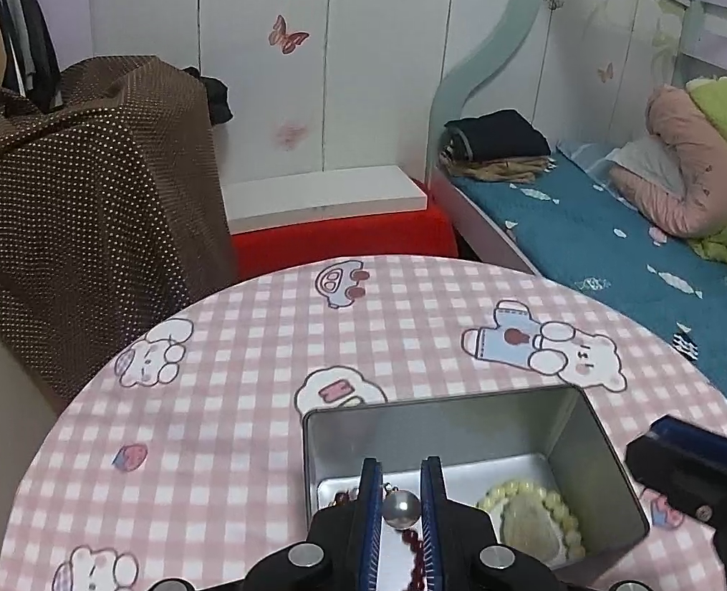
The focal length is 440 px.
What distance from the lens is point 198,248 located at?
2.980 ft

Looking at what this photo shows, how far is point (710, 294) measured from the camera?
3.009 feet

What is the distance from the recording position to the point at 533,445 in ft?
0.79

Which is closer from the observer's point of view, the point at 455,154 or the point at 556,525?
the point at 556,525

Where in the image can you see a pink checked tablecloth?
[231, 425]

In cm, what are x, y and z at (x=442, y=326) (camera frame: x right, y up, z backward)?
(6.4, -2.5, -35.5)

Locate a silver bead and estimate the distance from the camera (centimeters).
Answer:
(401, 509), 11.9 centimeters

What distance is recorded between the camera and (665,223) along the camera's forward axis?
1.16 metres

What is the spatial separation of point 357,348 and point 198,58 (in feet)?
4.22

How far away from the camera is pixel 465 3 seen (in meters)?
1.25

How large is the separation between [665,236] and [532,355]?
118.1 cm

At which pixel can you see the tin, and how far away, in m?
(607,476), 0.177 m

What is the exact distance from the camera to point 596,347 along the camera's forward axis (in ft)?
1.09

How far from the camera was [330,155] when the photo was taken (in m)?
1.51

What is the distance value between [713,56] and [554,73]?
798 mm

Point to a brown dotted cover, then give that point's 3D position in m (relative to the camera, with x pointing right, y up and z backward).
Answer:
(88, 196), at (-0.460, 0.180, -0.628)

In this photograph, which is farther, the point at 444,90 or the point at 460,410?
the point at 444,90

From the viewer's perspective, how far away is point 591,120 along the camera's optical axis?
5.189 ft

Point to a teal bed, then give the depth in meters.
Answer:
(690, 289), 0.923 meters

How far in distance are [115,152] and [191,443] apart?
0.56 meters

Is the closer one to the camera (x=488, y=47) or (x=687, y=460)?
(x=687, y=460)

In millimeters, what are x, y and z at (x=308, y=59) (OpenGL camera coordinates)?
(-191, 770, -1290)
